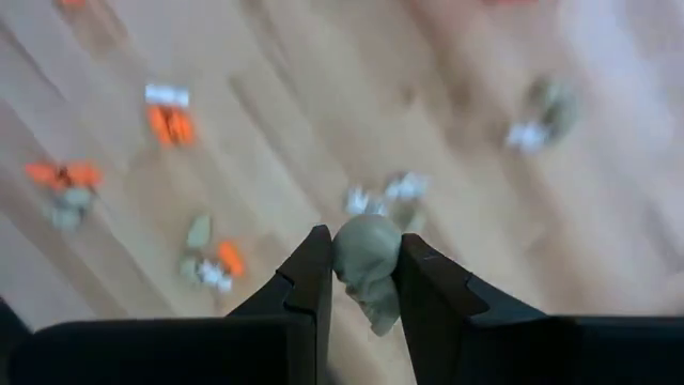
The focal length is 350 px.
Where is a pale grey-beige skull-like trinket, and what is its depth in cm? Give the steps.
Position in the image: (368, 265)
Opposite edges: (366, 315), (368, 214)
Size in the image = √((368 − 366)² + (315 − 214)²) = 101 px
True size ≈ 3.1 cm
Depth = focal length × true size ÷ size in the image = 350 × 3.1 ÷ 101 = 10.7 cm
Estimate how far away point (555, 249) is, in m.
0.32
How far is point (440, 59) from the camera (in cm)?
29.9
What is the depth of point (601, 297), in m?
0.33
